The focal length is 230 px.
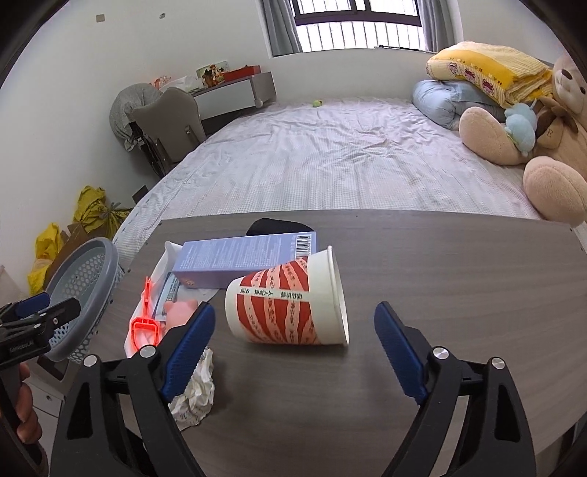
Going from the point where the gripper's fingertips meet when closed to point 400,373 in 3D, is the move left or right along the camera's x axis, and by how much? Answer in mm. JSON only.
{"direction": "right", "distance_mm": 41}

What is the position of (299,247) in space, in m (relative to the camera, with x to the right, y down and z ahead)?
(0.004, -0.003, 0.205)

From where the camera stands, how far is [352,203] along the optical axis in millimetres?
444

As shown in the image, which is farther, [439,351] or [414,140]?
[414,140]

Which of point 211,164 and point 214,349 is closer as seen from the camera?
point 214,349

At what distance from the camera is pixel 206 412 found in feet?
0.453

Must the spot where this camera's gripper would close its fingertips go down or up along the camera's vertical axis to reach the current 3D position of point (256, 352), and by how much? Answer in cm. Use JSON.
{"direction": "down", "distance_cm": 5.0}

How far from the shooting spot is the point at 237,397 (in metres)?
0.149

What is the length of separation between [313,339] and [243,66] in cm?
186.2

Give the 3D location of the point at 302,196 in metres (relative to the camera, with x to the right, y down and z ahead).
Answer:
(0.018, -0.119, 0.484)

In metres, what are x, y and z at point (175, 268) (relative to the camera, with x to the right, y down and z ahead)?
(-0.126, 0.019, 0.215)

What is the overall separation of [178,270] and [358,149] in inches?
24.39

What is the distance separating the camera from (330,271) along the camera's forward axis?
0.447 feet

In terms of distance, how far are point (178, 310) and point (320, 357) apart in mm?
131

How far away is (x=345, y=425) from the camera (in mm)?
123

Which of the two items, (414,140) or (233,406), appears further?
(414,140)

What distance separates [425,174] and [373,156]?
16.2 cm

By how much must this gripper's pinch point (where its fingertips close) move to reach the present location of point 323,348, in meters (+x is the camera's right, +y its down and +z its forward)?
(0.022, 0.043, 0.040)

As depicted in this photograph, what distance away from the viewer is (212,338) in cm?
19.1

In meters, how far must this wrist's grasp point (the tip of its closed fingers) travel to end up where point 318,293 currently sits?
0.017

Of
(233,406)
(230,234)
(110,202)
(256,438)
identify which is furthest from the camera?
(110,202)

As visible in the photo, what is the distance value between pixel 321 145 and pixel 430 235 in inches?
22.18

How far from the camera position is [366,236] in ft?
0.797

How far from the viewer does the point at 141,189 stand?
4.686ft

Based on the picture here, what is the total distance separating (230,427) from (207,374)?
51 mm

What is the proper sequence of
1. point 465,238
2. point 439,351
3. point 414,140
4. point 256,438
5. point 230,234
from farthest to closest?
point 414,140 > point 230,234 > point 465,238 > point 256,438 > point 439,351

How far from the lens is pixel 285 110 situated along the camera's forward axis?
1.159 metres
